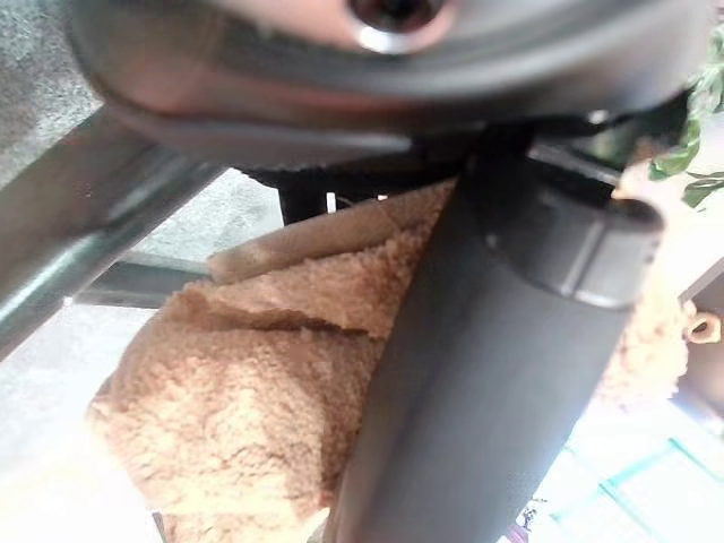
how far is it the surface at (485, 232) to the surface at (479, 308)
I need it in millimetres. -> 14 mm
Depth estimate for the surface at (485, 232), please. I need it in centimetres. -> 6.2 cm
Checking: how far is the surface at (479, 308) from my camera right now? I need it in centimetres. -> 6.4 cm
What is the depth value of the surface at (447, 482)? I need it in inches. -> 2.7 in
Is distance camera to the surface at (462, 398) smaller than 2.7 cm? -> no
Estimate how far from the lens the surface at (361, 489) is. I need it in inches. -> 3.3 in
